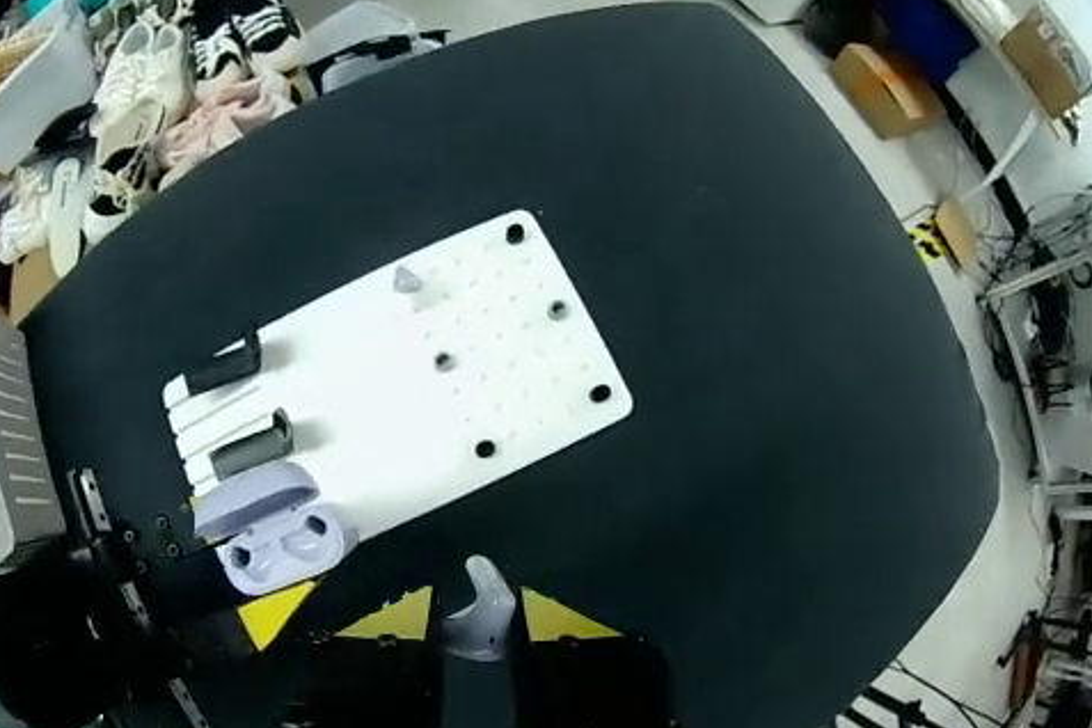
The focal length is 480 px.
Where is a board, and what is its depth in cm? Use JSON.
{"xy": [493, 376], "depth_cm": 30.4}
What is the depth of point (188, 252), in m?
0.327
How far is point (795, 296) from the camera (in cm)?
31.8
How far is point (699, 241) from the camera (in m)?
0.323
